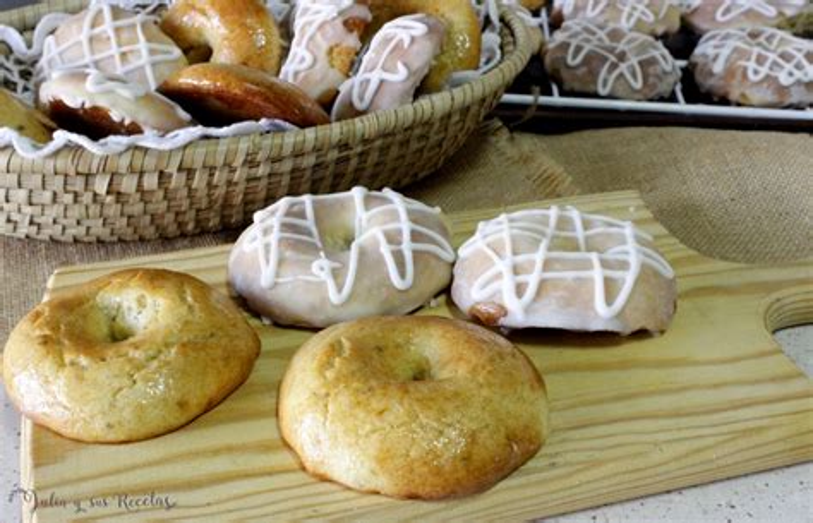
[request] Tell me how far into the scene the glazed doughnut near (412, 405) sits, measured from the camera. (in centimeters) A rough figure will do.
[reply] 50cm
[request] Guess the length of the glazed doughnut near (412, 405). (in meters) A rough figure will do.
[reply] 0.09m
